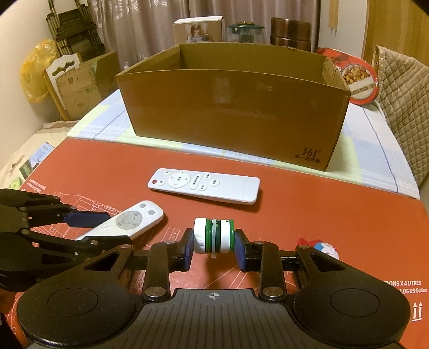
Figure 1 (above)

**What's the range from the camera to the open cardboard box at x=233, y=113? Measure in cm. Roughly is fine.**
About 25 centimeters.

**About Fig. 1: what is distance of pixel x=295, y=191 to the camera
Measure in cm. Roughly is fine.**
About 25 centimeters.

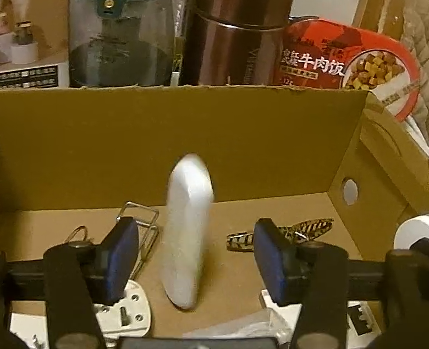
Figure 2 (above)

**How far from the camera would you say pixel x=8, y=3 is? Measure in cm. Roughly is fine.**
About 30 centimeters.

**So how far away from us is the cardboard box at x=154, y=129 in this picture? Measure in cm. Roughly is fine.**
About 31 centimeters.

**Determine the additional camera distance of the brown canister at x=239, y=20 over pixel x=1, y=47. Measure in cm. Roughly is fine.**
About 7 centimeters.

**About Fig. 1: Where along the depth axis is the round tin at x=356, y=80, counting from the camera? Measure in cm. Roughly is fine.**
About 37 centimeters.

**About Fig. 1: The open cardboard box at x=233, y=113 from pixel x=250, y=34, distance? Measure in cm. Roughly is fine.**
About 35 centimeters.

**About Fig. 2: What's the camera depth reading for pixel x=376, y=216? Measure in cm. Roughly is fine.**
About 35 centimeters.

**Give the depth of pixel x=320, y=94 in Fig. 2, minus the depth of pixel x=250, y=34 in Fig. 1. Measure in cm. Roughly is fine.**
-8 centimeters.

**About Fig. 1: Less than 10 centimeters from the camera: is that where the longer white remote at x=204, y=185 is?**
No.

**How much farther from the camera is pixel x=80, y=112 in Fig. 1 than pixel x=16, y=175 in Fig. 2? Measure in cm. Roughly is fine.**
74 centimeters.

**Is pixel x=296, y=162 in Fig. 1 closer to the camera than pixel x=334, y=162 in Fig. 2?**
Yes.

